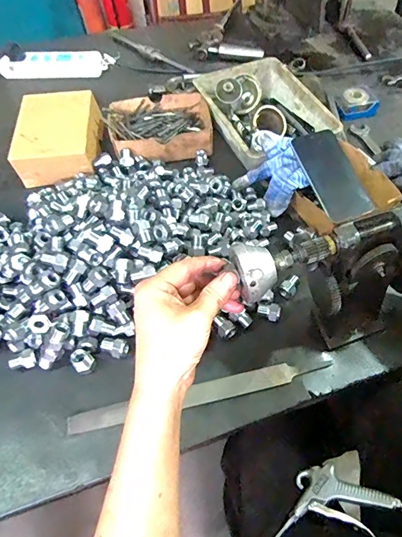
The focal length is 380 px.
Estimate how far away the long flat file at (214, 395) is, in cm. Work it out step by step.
Endpoints: (67, 427), (331, 363)
Physical size ≈ 30.9 cm
Size in pixels = √((331 − 67)² + (427 − 363)²) = 272 px
Depth = focal length × physical size / size in pixels = 380 × 30.9 / 272 = 43.2 cm
